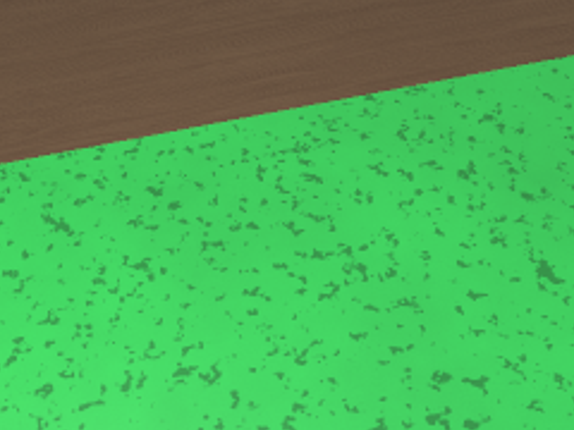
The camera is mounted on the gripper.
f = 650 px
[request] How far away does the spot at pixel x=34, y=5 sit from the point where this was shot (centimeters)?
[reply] approx. 160.2 cm
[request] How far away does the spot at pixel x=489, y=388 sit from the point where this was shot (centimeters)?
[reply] approx. 21.6 cm
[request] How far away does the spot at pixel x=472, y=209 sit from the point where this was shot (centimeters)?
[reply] approx. 26.5 cm
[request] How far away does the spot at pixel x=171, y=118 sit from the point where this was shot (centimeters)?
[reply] approx. 136.2 cm
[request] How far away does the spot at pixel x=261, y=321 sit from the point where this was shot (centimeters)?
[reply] approx. 22.7 cm
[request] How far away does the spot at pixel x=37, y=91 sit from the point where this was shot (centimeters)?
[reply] approx. 140.1 cm
